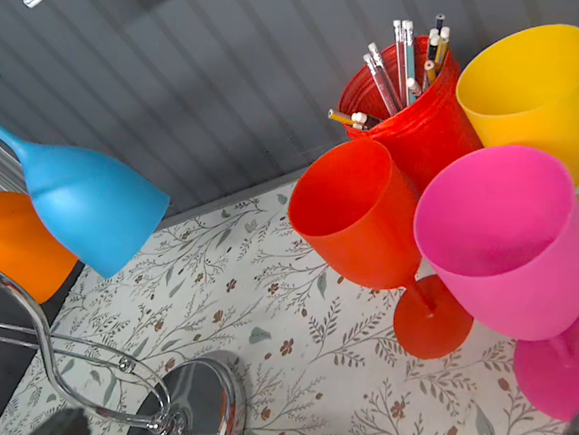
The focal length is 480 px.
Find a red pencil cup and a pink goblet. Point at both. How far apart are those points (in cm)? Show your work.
Red pencil cup: pixel (429, 137), depth ≈ 38.6 cm
Pink goblet: pixel (501, 237), depth ≈ 30.4 cm
Offset across the image ≈ 6.9 cm
Depth offset = 38.6 − 30.4 = 8.2 cm
Total distance = √(offset across the image² + depth offset²) = √(6.9² + 8.2²) = 10.7 cm
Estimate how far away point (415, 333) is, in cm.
41.9
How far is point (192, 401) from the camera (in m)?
0.48
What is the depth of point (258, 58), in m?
0.61
